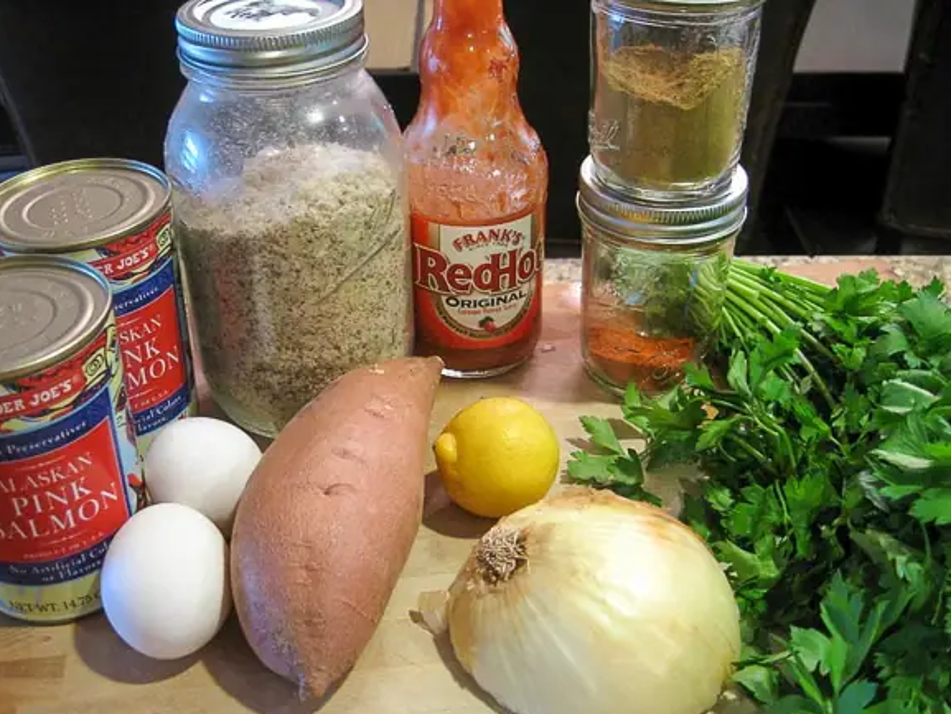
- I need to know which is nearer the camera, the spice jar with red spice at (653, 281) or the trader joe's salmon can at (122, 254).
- the trader joe's salmon can
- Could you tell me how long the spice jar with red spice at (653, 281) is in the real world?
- Looks like 0.110 metres.
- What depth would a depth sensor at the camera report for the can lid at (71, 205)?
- Close to 0.607 metres.
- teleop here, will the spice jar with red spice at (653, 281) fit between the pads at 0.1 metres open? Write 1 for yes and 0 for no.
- 1
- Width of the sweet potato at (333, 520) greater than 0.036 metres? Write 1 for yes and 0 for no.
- 1
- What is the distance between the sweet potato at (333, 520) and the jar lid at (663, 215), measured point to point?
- roughly 0.196 metres
